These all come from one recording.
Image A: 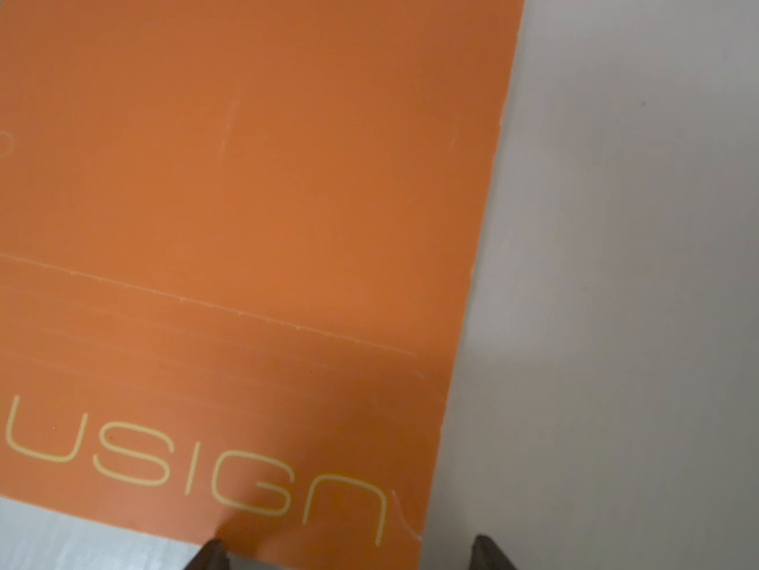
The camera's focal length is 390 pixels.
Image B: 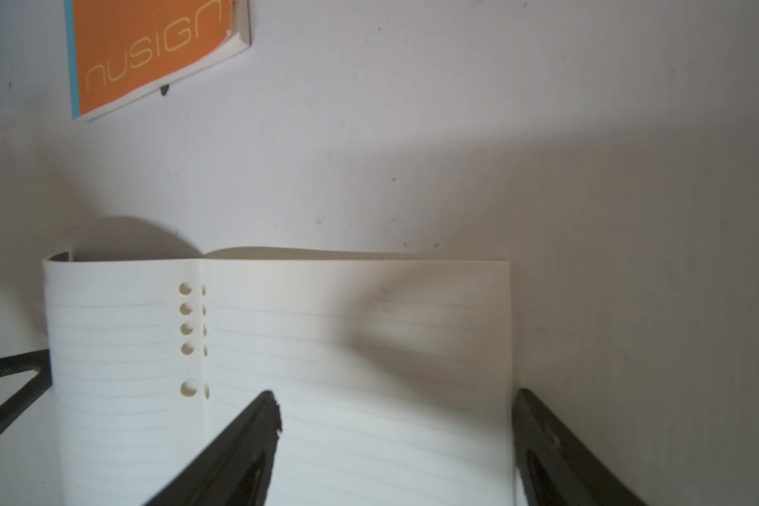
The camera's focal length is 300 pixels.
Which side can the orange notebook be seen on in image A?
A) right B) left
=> B
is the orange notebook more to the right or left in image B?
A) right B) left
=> B
